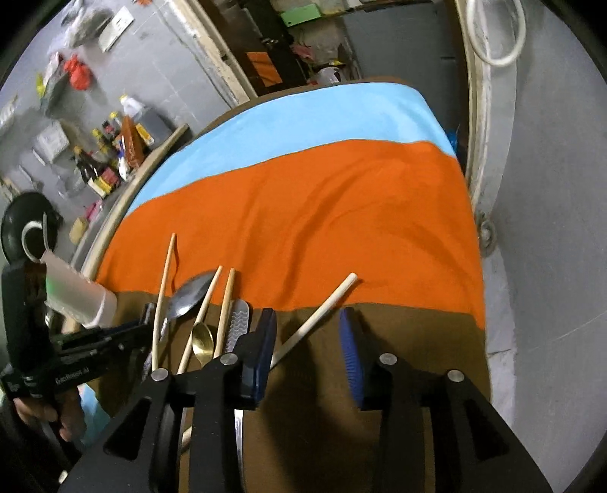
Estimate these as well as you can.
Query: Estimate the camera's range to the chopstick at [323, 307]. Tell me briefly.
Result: Approximately 12.9 cm.
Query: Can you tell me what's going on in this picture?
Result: A black gripper is held over a table covered with a blue, orange and brown striped cloth, where wooden sticks and metal utensils lie, with a cluttered shelf of bottles in the background.
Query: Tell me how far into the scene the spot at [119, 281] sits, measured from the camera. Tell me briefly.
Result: 25.2 cm, roughly.
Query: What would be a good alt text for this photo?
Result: Black gripper jaws reaching towards wooden sticks and utensils on a striped cloth.
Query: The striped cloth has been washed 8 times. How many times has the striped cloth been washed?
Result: It has been washed 8 times.
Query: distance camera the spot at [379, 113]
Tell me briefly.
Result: 21.1 cm or so.
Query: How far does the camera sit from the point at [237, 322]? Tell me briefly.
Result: Around 14.4 cm.
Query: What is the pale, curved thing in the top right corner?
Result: It's a loop of white tube or hose hanging by the wall.
